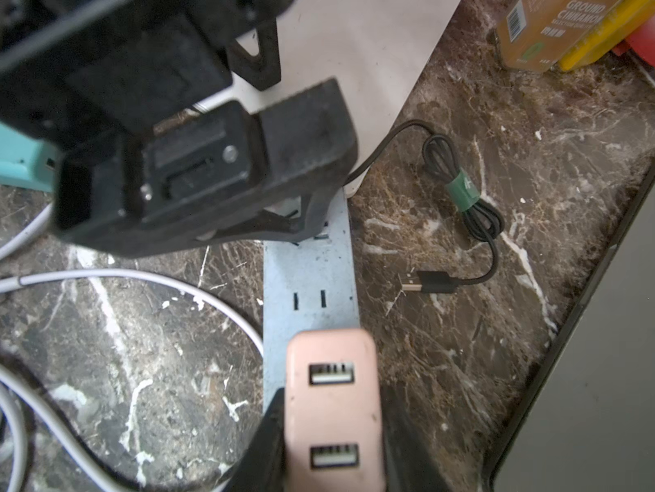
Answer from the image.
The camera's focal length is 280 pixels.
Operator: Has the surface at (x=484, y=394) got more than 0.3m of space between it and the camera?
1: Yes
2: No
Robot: 2
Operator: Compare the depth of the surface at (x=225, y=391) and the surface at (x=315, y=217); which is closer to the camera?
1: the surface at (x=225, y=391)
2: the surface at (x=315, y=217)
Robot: 2
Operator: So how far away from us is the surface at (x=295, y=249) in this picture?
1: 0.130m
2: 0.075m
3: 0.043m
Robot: 1
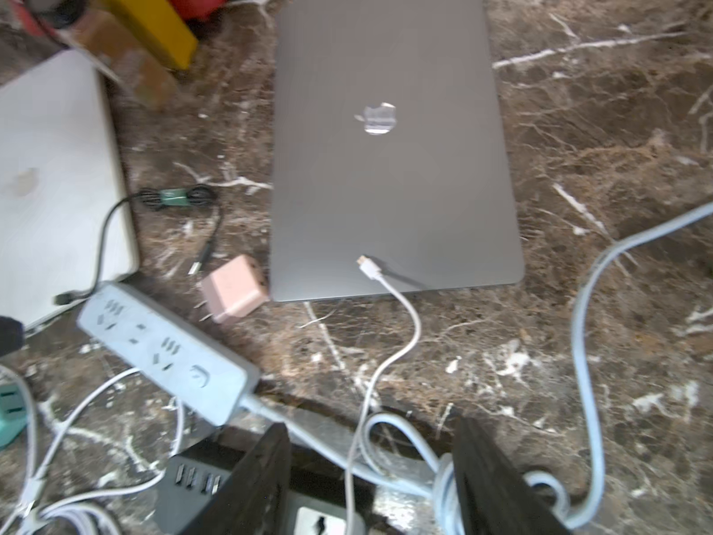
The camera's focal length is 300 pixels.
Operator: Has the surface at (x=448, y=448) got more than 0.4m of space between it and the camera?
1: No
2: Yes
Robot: 1
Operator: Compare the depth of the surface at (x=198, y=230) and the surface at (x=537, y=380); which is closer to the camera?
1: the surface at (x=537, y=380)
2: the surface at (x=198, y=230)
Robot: 1
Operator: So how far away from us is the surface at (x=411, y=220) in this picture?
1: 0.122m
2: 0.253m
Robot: 2
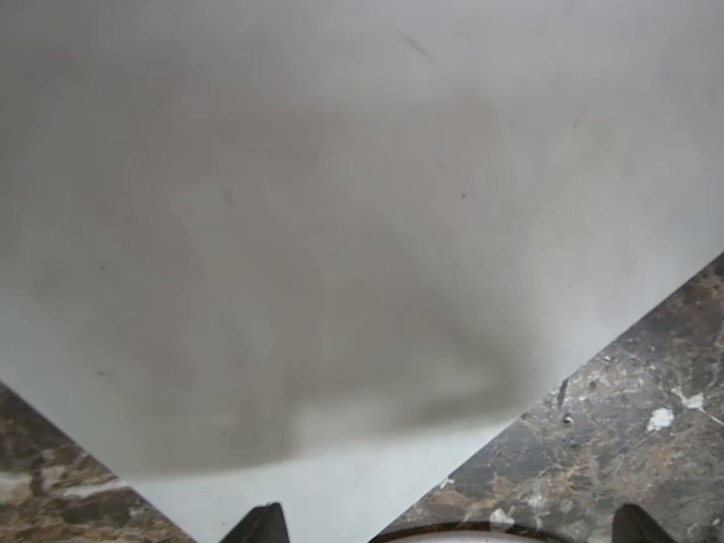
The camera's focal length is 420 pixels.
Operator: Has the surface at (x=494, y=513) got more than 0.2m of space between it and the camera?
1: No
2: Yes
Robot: 1
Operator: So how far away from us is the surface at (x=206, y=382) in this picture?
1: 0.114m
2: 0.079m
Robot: 1
